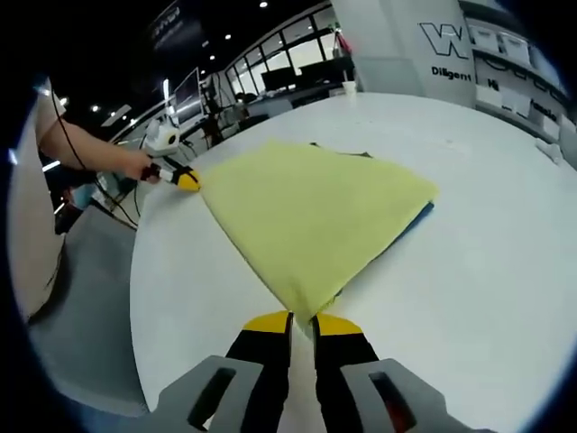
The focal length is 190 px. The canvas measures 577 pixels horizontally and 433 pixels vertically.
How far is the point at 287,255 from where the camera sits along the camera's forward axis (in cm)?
17.7

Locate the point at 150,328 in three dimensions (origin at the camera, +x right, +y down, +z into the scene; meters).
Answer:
(-0.177, 0.122, 0.149)

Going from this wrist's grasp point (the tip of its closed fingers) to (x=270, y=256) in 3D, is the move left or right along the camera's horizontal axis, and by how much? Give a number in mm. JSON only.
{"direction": "left", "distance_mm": 39}

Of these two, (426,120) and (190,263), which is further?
(426,120)

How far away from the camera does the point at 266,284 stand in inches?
6.43

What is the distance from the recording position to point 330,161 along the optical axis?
28.3 centimetres

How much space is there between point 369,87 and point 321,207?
3.548 feet

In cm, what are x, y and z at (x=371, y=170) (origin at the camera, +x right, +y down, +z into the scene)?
(9.6, -7.4, 23.4)

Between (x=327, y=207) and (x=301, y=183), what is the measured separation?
0.070 metres

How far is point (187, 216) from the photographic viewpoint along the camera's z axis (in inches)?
11.82

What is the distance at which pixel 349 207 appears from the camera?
0.644 feet

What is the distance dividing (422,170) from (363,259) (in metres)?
0.178

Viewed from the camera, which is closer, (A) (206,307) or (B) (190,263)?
(A) (206,307)

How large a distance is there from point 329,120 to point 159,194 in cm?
57.4

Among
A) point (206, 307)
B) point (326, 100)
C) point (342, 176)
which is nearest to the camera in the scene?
point (206, 307)

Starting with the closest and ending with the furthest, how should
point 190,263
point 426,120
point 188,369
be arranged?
point 188,369, point 190,263, point 426,120

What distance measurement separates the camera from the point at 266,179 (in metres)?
0.299

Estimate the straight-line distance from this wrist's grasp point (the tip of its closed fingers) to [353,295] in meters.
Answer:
0.031

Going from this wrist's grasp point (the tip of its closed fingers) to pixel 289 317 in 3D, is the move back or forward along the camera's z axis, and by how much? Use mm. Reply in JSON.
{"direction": "back", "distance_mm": 32}

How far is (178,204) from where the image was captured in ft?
1.176

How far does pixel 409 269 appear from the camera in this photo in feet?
0.444

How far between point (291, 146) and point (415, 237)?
30.8 cm

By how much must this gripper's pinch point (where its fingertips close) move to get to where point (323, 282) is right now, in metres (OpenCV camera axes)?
(0.007, -0.011, 0.017)

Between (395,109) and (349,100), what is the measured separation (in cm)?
30.1

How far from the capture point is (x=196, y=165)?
547 millimetres

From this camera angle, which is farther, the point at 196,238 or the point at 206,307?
the point at 196,238

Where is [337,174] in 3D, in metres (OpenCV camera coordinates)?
(0.052, -0.070, 0.249)
